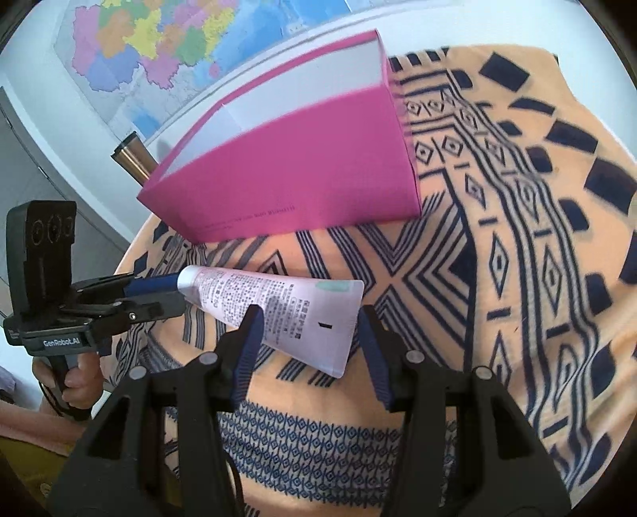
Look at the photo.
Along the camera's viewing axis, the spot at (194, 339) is 20.0 centimeters out.
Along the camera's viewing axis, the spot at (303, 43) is 28.3 centimeters out.
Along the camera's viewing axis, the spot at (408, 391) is 6.4 centimeters out.
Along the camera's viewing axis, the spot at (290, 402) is 13.1 centimeters out.
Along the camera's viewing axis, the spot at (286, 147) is 14.3 centimeters out.
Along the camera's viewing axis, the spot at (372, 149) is 13.0 centimeters out.
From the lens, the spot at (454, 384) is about 6.2 centimeters away.
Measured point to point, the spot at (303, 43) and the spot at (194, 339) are 42.6 centimeters apart.
